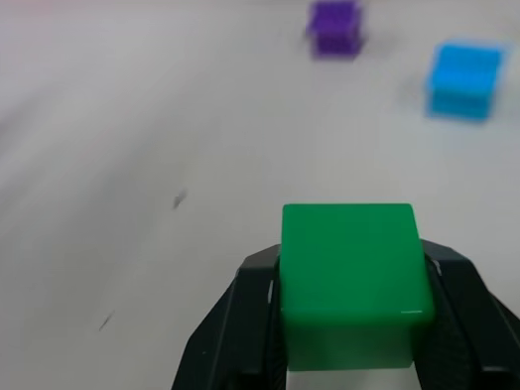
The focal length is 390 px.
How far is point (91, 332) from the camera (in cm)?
14.8
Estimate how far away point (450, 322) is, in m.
0.065
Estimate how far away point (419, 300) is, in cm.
7.2
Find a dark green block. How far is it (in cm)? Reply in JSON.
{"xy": [354, 281], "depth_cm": 7.4}
